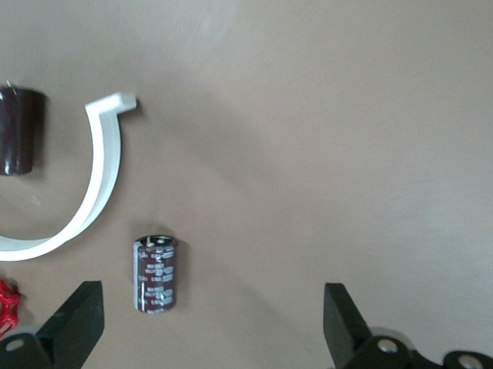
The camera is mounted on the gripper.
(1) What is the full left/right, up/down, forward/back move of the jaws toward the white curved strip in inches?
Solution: 3.1 left, 1.7 up, 3.7 forward
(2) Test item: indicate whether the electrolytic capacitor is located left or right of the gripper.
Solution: left
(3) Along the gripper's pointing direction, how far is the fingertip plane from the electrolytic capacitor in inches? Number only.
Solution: 3.3
